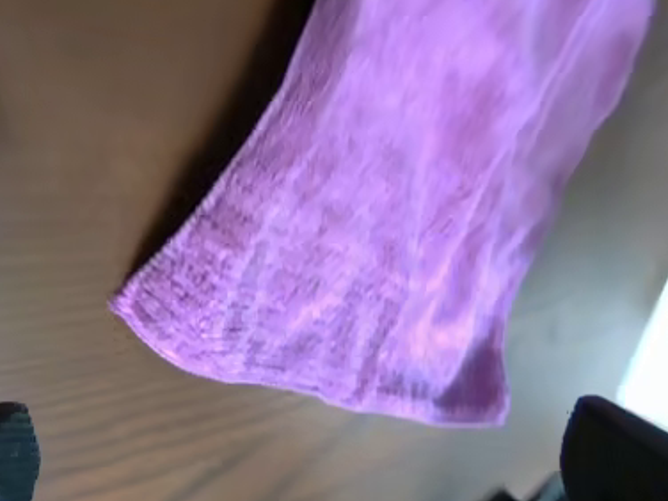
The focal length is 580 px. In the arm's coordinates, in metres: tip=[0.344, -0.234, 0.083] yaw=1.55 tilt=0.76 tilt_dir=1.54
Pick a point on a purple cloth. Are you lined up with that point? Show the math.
Purple cloth: pixel (329, 285)
Where the gripper would land if lowered straight down: (52, 234)
Offset right in the picture ≈ 0.104 m
Offset up in the picture ≈ -0.057 m
Picture right, in the arm's axes = (cos(yaw), sin(yaw)) = (cos(1.55), sin(1.55)) = (0.021, 1.000)
Picture up, in the arm's axes = (-sin(yaw), cos(yaw)) = (-1.000, 0.021)
Move = offset right × picture right + offset up × picture up = 0.104 × (0.021, 1.000) + (-0.057) × (-1.000, 0.021) = (0.059, 0.103) m
Goal = tip + move = (0.344, -0.234) + (0.059, 0.103) = (0.403, -0.131) m
Distance to move = √(0.059² + 0.103²) = 0.119 m
Lined up (within 0.02 m)? 0.119 ≥ 0.02, so no
